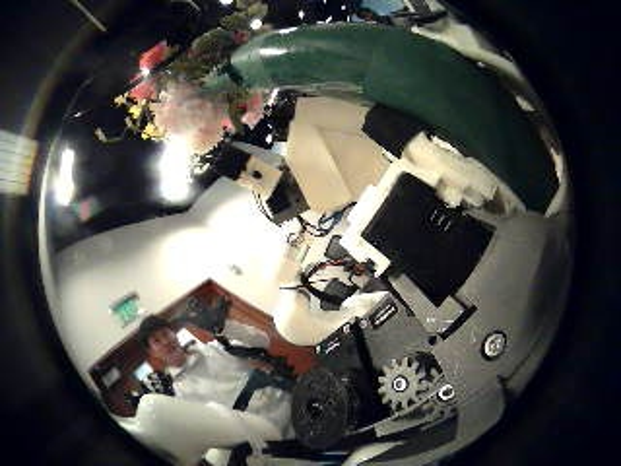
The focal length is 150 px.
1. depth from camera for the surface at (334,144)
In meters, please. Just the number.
0.10
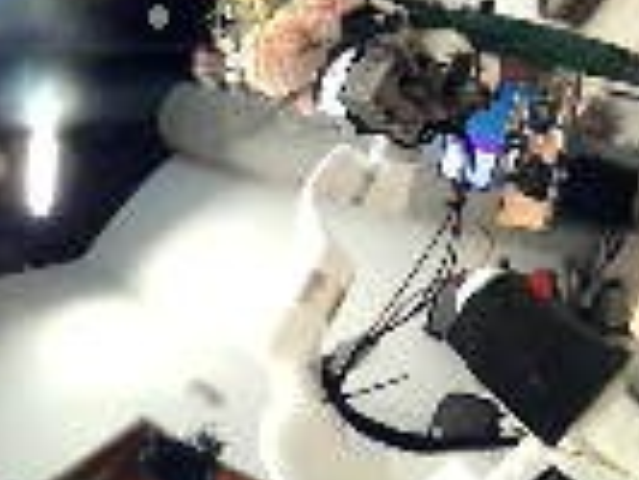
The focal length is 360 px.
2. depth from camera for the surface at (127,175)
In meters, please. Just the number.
3.14
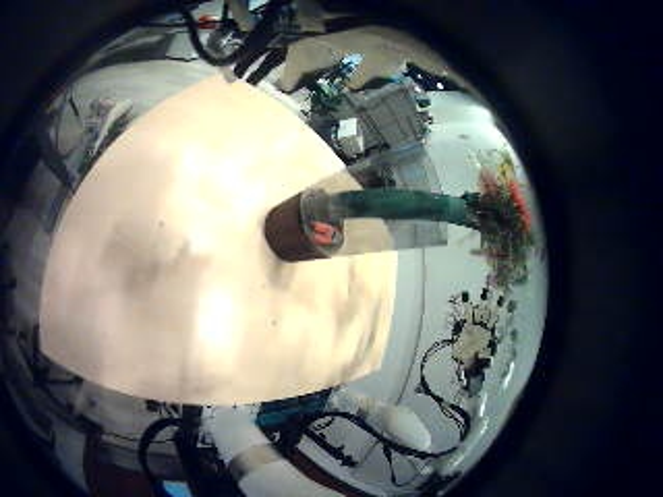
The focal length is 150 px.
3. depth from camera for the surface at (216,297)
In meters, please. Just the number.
0.22
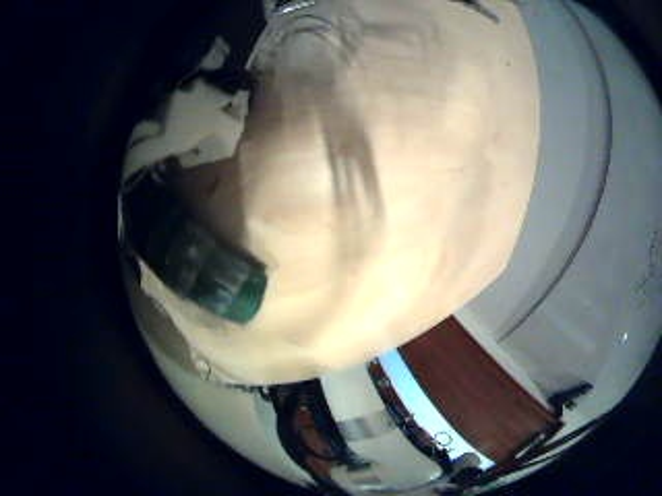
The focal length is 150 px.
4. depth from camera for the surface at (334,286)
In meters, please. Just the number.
0.09
